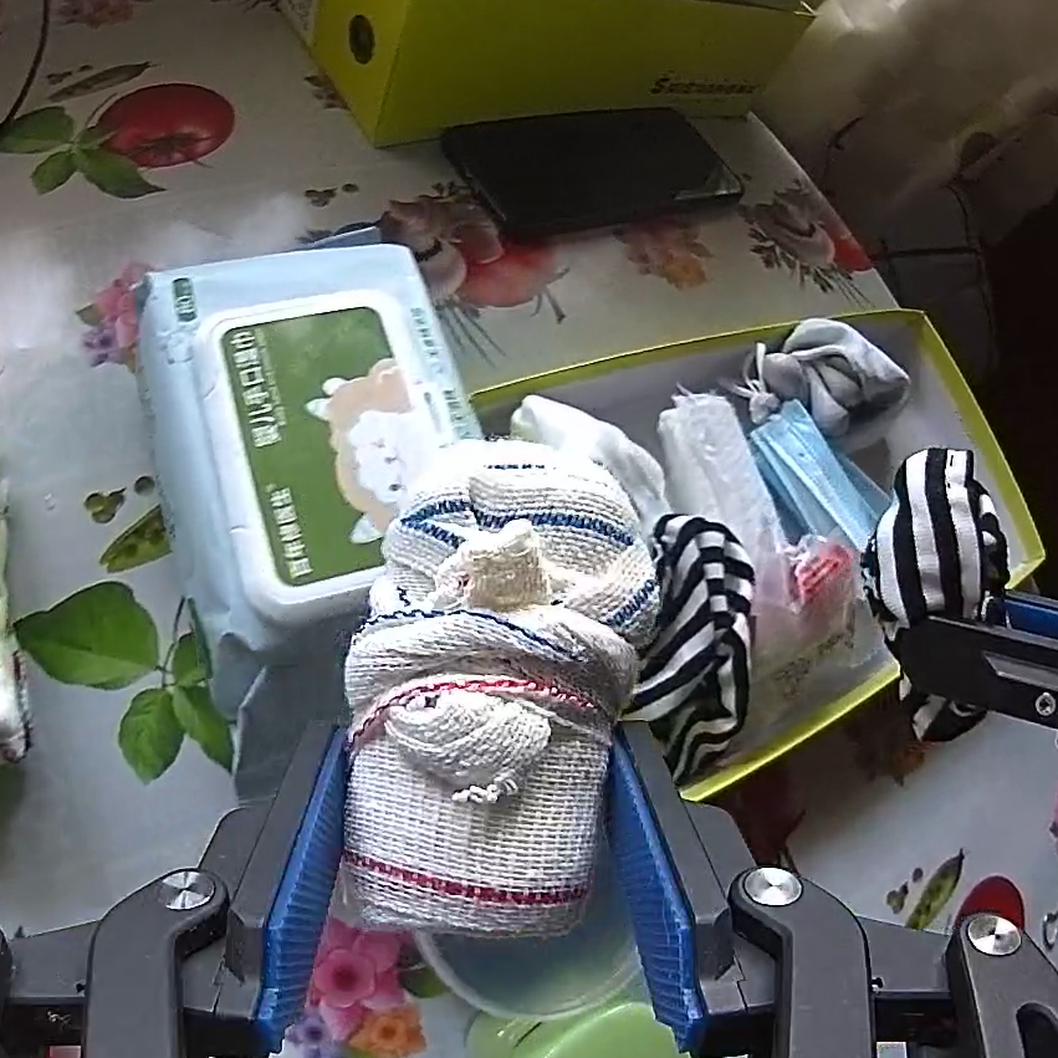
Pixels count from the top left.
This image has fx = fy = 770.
Query: Could you tell me whether the cloth at pixel (x=490, y=670) would fit into a gap 2 centimeters wide? Answer yes or no.
Result: no
Query: Please tell me whether the cloth at pixel (x=490, y=670) or the large yellow-green carton at pixel (x=422, y=59) is farther from the camera.
Result: the large yellow-green carton
Query: Estimate the distance that separates the cloth at pixel (x=490, y=670) and the large yellow-green carton at pixel (x=422, y=59). Measure in cm. A rough figure will do.
Result: approximately 30 centimeters
